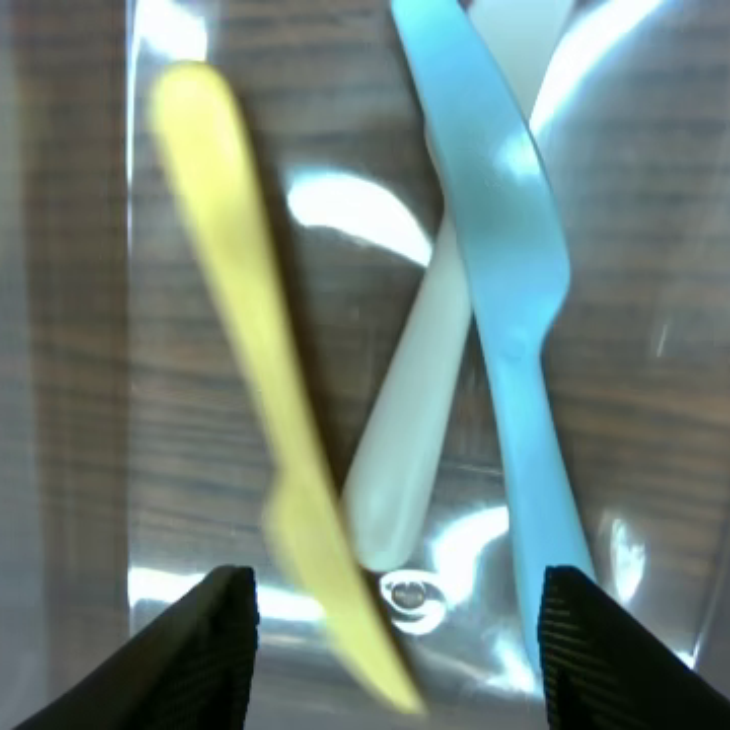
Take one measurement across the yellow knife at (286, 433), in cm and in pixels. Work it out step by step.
Physical size ≈ 17.0 cm
Edges: (172, 67), (365, 686)
Size in pixels = √((365 - 172)² + (686 - 67)²) = 648 px
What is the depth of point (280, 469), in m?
0.172
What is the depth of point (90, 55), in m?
0.151
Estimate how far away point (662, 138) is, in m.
0.146
